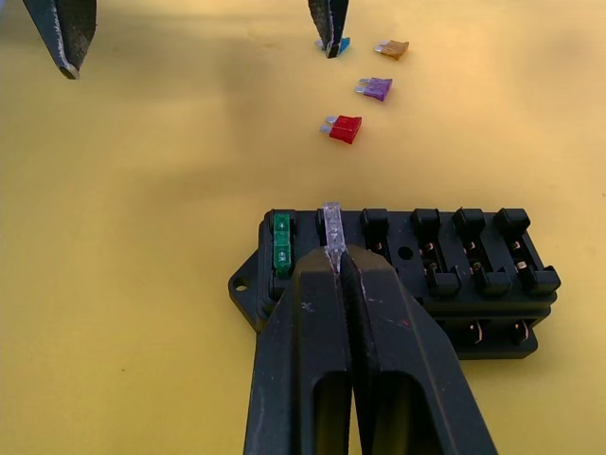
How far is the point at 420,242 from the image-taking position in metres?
0.133

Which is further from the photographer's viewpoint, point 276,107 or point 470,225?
point 276,107

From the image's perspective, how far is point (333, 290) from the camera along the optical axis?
71 mm

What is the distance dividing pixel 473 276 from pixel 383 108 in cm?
12.5

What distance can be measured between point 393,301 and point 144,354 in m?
0.097

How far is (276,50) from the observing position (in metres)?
0.248

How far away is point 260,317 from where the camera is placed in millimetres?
121

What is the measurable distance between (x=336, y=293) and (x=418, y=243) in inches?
2.78

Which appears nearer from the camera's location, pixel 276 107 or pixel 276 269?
pixel 276 269

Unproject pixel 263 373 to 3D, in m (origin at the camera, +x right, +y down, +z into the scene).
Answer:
(-0.006, 0.024, 0.060)

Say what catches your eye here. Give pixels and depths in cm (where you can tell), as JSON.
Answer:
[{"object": "purple fuse", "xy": [375, 89], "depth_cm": 22.2}, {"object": "blue fuse", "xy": [345, 45]}, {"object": "brown fuse", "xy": [393, 47], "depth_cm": 25.0}, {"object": "red fuse", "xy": [344, 128], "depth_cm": 19.7}]

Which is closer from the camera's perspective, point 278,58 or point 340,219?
point 340,219

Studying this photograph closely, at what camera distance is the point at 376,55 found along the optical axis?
0.821 feet

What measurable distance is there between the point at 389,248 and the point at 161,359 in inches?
3.42

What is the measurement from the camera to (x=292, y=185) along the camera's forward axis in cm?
17.7

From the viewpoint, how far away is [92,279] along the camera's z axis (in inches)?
5.60

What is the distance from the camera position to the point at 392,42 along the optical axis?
25.4 cm

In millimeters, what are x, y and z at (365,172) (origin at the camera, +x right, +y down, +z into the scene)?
(31, -27, 185)
